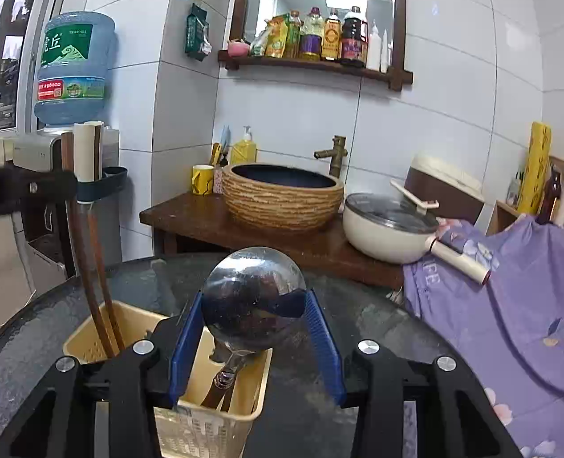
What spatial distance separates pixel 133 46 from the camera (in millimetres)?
660

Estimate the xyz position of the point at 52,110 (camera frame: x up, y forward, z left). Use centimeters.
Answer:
(36.6, 55.9, 69.3)

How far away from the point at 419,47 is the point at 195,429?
1.24m

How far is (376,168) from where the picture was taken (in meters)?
1.02

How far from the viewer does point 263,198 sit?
0.70 metres

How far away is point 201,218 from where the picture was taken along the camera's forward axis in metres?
0.81

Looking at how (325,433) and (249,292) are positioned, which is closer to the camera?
(249,292)

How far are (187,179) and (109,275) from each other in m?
0.62

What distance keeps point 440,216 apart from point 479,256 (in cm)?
24.0

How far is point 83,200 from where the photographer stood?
63.4 cm

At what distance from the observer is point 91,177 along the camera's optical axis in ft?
2.05

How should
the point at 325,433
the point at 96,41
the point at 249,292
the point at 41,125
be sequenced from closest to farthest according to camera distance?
the point at 249,292
the point at 325,433
the point at 96,41
the point at 41,125

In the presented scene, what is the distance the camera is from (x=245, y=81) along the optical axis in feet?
3.33

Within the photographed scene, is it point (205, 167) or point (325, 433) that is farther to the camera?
point (205, 167)

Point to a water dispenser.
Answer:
(36,152)

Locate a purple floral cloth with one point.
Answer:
[521,315]

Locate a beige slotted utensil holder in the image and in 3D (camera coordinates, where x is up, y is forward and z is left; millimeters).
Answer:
(205,431), at (-138, 143, 47)

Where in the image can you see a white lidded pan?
[388, 226]

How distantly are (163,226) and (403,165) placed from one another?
898 mm

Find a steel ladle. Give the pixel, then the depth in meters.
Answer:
[254, 297], 0.114 meters

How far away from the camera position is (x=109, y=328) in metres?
0.19

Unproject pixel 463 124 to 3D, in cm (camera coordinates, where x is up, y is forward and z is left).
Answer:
(40.8, 86.3, -73.8)

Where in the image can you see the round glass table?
[32, 337]
